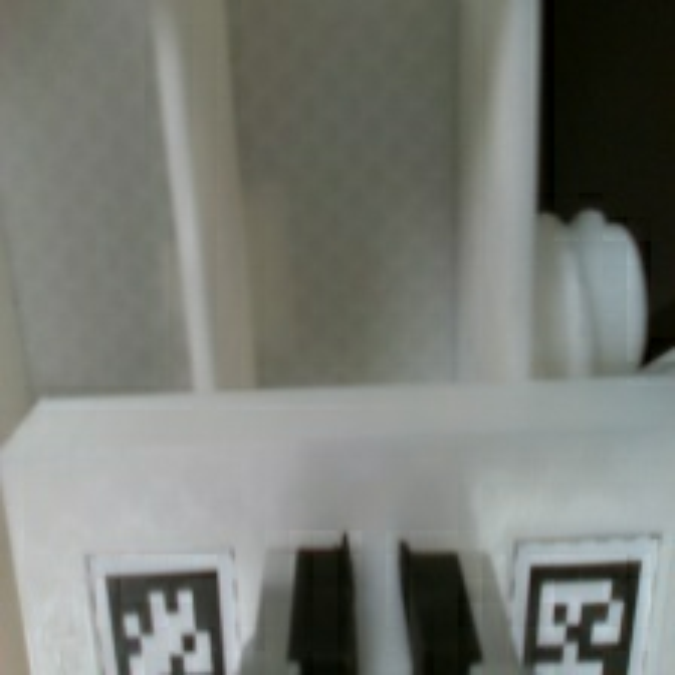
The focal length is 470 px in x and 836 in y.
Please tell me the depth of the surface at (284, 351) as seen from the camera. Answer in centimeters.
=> Depth: 13.3 centimeters.
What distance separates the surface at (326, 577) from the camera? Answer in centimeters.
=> Somewhere near 6.7 centimeters.
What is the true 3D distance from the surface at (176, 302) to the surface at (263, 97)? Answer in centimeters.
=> It's about 4.0 centimeters.
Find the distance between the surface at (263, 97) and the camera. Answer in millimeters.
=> I'd say 120 millimeters.
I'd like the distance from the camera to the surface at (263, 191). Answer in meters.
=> The depth is 0.125 meters.
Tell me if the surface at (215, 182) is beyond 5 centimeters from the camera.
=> yes
